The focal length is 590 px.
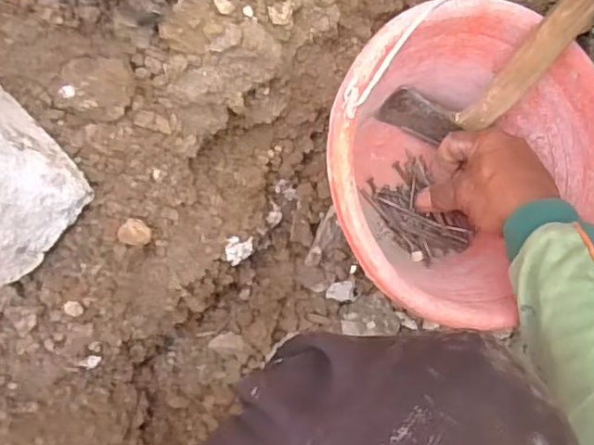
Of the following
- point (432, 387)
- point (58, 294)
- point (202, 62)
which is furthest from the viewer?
point (58, 294)

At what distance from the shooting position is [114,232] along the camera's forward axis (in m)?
0.46

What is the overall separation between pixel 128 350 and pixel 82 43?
23.8cm

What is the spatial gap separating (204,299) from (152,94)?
17.4 cm

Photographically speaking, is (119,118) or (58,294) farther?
(58,294)

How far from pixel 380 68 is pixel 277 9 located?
0.09m

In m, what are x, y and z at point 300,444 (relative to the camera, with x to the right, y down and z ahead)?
(0.003, 0.076, 0.206)

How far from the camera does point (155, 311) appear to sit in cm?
50.8

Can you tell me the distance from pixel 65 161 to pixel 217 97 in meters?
0.10

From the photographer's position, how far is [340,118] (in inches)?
15.49

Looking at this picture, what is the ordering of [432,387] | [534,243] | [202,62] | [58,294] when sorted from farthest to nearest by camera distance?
[58,294], [202,62], [534,243], [432,387]

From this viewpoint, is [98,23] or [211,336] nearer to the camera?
[98,23]

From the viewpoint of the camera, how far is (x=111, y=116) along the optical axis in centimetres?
42.6

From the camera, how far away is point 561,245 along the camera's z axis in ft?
1.22

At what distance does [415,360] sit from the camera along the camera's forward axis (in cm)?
21.8

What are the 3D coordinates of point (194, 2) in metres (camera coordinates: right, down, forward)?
(-0.063, -0.146, 0.421)

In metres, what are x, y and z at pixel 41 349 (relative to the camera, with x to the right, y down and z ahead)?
(-0.180, 0.093, 0.487)

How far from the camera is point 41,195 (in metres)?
0.39

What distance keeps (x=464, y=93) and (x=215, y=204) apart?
238mm

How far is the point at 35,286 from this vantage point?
0.47 metres

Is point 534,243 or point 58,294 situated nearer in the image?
point 534,243

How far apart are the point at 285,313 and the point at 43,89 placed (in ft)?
0.94

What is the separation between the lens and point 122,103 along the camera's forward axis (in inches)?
16.69
